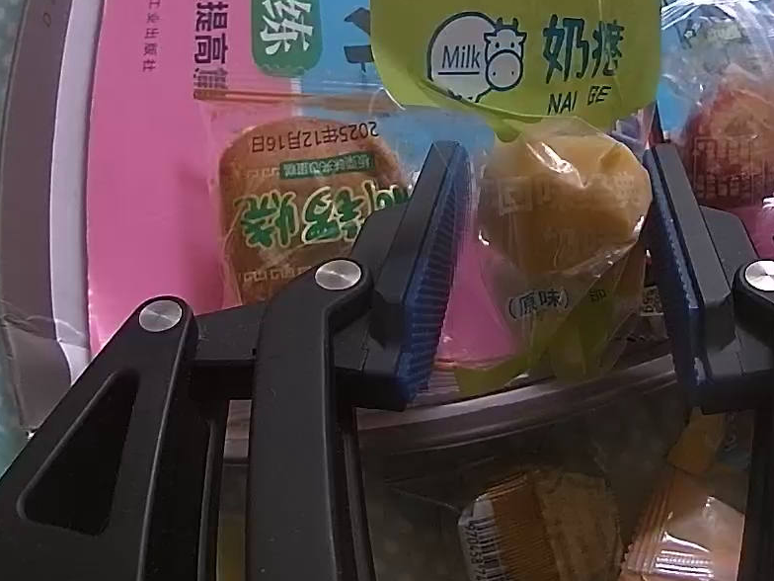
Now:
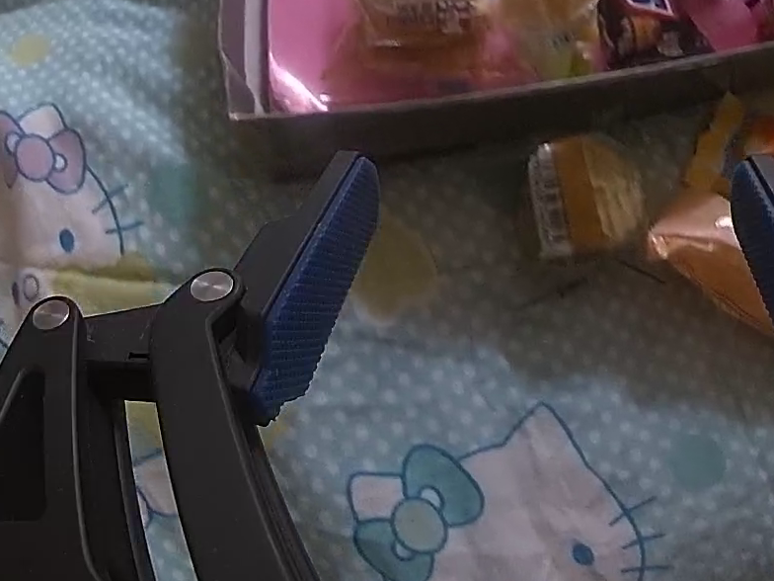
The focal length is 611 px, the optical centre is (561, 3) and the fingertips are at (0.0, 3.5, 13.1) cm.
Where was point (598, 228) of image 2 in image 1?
out of view
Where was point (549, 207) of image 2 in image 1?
[488, 572]
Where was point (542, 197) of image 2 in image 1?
[479, 560]
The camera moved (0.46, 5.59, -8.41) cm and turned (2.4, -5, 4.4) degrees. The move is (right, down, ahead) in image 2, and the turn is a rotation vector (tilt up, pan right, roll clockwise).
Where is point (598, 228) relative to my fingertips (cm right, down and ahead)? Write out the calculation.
In image 1: out of view, so can't triangulate
Estimated depth: about 15.7 cm
Right of the camera: about 1.0 cm
Down from the camera: about 6.1 cm
Offset = (right, down, depth) - fingertips = (1.0, 6.1, 15.7) - (0.0, 3.5, 13.1) = (1.0, 2.6, 2.6) cm
Between the fingers? no
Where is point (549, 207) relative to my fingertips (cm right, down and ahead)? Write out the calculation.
In image 1: (488, 572)
Lens distortion: too large to triangulate
Estimated depth: about 15.8 cm
Right of the camera: about -0.3 cm
Down from the camera: about 5.5 cm
Offset = (right, down, depth) - fingertips = (-0.3, 5.5, 15.8) - (0.0, 3.5, 13.1) = (-0.3, 2.0, 2.7) cm
Between the fingers? no
